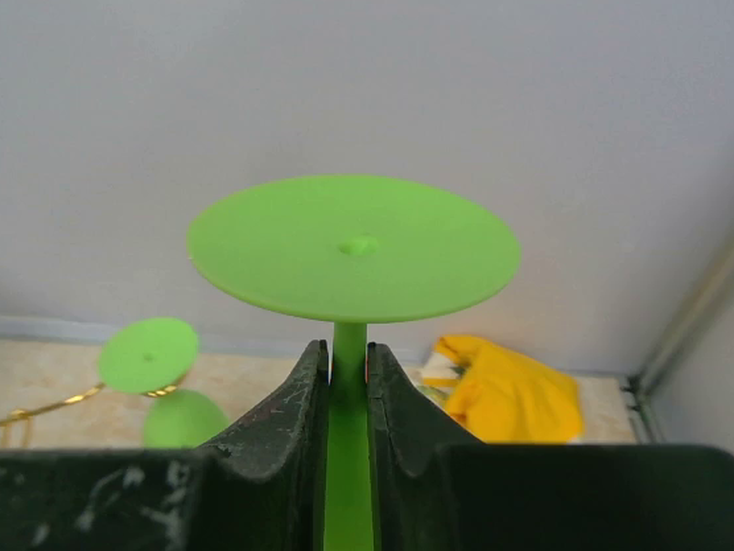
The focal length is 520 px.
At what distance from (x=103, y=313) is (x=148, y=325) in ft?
1.21

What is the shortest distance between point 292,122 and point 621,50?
11.76 inches

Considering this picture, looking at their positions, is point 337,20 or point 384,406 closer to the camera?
point 384,406

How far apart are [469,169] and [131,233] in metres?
0.40

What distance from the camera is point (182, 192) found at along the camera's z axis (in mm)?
570

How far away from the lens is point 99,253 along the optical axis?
641 mm

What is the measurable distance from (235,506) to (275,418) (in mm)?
48

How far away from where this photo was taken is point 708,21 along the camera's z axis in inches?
16.52

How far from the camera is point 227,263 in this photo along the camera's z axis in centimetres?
10.9

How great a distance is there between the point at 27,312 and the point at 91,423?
0.22 meters

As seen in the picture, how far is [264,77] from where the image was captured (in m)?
0.47

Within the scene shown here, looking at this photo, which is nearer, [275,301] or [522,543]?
[522,543]

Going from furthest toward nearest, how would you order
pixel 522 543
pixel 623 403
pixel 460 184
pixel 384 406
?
1. pixel 623 403
2. pixel 460 184
3. pixel 384 406
4. pixel 522 543

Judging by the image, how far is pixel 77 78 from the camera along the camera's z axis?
483mm

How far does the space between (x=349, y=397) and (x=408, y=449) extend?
0.176ft

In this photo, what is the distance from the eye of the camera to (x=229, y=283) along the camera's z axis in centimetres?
10.3

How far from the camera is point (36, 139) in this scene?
0.53 metres

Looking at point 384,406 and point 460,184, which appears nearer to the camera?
point 384,406

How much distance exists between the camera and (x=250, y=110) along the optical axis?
1.630ft

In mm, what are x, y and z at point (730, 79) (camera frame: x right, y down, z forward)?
(318, -171, 450)

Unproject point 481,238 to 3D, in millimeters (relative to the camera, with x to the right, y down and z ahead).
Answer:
(28, -9, 126)

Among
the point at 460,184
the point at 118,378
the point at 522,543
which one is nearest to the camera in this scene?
the point at 522,543

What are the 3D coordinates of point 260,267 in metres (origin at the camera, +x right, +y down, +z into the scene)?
(-0.022, -0.002, 0.109)
